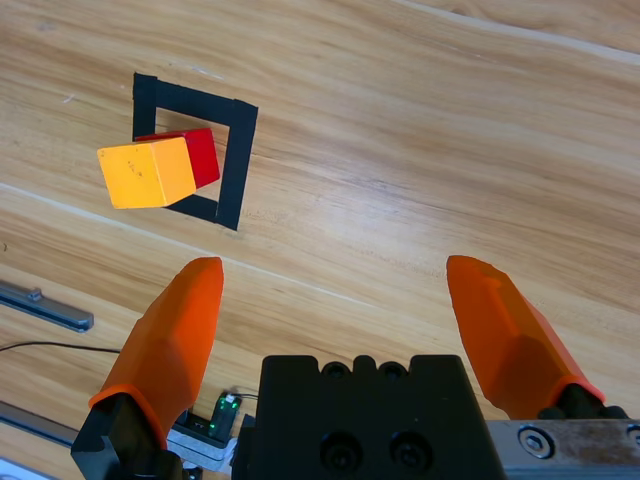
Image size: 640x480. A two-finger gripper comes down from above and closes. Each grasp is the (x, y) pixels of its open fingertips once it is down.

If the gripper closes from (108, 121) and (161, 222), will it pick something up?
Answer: Yes

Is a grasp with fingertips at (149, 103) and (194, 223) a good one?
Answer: Yes

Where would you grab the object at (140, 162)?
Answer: [[141, 118], [180, 213]]

